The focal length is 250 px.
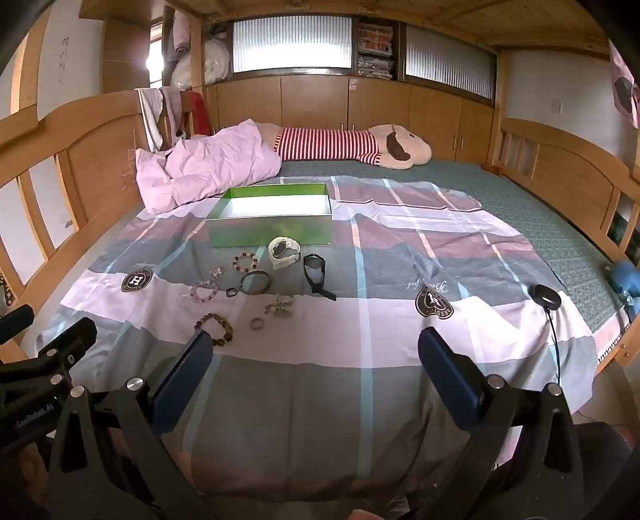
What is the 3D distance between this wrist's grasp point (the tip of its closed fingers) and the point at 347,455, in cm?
19.5

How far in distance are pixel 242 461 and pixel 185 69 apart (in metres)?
1.68

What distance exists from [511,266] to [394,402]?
0.46 meters

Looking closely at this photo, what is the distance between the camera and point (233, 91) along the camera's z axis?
1118 millimetres

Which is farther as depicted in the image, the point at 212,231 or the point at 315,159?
the point at 315,159

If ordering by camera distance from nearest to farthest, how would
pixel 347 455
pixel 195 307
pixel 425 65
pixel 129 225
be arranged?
pixel 347 455 < pixel 195 307 < pixel 129 225 < pixel 425 65

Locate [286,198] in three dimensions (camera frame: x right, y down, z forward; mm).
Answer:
(-83, -175, 675)

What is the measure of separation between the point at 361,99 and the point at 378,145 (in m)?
0.37

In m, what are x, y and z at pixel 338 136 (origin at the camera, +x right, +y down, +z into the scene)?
(0.110, -0.624, 1.130)

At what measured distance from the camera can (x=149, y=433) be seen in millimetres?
43

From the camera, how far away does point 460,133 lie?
126.5cm

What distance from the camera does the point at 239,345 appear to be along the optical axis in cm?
32.8

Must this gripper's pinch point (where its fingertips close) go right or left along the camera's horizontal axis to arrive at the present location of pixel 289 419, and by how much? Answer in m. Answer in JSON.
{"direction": "left", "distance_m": 0.032}

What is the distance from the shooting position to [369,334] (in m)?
0.34

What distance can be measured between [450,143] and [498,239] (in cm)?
109.8

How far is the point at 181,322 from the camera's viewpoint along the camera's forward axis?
351mm

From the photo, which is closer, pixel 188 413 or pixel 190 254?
pixel 188 413

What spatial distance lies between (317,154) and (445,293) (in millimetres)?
962

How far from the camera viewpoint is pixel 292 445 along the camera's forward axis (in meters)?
0.21

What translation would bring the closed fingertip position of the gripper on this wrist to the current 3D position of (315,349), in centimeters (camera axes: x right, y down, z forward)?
(-0.2, 8.7, 19.8)

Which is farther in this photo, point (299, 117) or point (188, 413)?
point (299, 117)

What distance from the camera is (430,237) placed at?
22.28 inches

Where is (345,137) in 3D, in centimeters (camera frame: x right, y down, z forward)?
(14.7, -62.3, 112.9)

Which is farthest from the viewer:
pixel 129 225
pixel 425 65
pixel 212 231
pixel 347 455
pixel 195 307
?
pixel 425 65

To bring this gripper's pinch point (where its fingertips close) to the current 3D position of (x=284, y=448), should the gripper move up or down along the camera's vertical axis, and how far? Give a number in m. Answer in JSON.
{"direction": "down", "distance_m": 0.171}

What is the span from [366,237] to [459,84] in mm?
1476

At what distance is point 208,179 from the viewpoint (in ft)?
2.42
